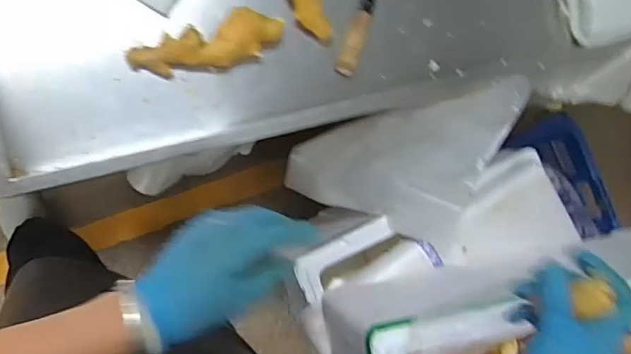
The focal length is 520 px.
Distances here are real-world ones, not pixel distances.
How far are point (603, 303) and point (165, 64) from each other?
1.616 feet

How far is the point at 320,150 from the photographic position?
82.3 centimetres

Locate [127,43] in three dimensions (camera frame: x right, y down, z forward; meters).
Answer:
(-0.219, -0.156, 0.597)

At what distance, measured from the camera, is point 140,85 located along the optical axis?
60.1 cm

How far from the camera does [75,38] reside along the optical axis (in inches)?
23.04

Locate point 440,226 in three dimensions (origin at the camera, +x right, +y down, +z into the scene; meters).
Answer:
(0.183, 0.073, 0.783)

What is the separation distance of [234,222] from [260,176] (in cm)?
93.6

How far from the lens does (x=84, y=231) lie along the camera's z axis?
1.257 meters

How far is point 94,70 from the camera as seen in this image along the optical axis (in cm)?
59.0

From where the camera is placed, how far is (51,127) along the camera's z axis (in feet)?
1.875

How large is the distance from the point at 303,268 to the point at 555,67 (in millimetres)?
628

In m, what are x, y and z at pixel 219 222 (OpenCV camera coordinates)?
(-0.079, 0.037, 0.422)

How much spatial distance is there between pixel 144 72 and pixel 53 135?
125mm

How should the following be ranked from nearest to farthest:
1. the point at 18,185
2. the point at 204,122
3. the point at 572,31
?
1. the point at 18,185
2. the point at 204,122
3. the point at 572,31

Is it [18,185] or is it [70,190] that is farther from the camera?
[70,190]

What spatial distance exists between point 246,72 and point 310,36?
0.089m

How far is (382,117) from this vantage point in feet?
2.540

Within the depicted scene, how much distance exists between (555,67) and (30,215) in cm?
116.9

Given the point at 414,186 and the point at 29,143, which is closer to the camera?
the point at 29,143

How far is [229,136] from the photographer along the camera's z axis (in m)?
0.635

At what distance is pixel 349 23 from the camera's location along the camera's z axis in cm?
65.2

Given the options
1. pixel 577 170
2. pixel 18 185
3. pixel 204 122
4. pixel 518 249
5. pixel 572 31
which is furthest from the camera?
pixel 577 170
